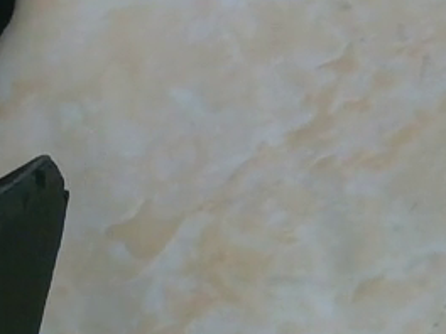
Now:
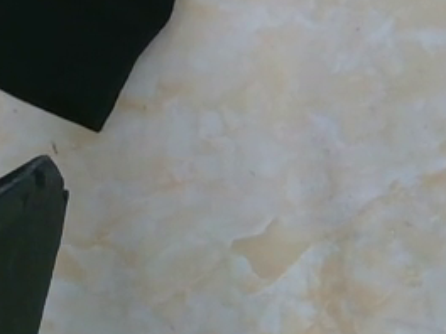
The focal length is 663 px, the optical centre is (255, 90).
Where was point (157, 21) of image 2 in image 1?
[0, 19]
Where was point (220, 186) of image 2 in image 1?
[88, 176]
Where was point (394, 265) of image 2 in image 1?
[269, 225]
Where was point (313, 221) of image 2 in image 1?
[185, 195]
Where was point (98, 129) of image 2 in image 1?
out of view
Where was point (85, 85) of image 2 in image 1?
out of view
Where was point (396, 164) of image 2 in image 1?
[261, 125]
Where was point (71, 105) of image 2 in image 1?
out of view
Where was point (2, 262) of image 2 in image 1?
on the gripper
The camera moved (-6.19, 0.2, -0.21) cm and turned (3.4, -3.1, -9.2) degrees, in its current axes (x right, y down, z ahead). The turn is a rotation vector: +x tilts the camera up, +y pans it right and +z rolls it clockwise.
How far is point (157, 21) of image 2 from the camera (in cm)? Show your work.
Same point in image 1: (0, 19)
Lens distortion: small
With the camera's turn undone = (0, 19) rotated by (-3.4, 3.1, 9.2) degrees = (53, 23)
Parallax in x = 53 - 157 = -104 px
Pixels from centre = 53 - 255 = -202 px
Depth = (focal length · move right - pixels from centre · move ahead) / parallax = (663 · (-6.19) - (-202) · (-0.21)) / (-104) = (-4103.97 - 42.42) / (-104) = -4146.39 / (-104) = 39.9 cm
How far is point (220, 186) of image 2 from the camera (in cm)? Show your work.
Same point in image 1: (88, 176)
Lens distortion: small
With the camera's turn undone = (88, 176) rotated by (-3.4, 3.1, 9.2) degrees = (110, 190)
Parallax in x = 110 - 220 = -110 px
Pixels from centre = 110 - 255 = -145 px
Depth = (focal length · move right - pixels from centre · move ahead) / parallax = (663 · (-6.19) - (-145) · (-0.21)) / (-110) = (-4103.97 - 30.45) / (-110) = -4134.42 / (-110) = 37.6 cm
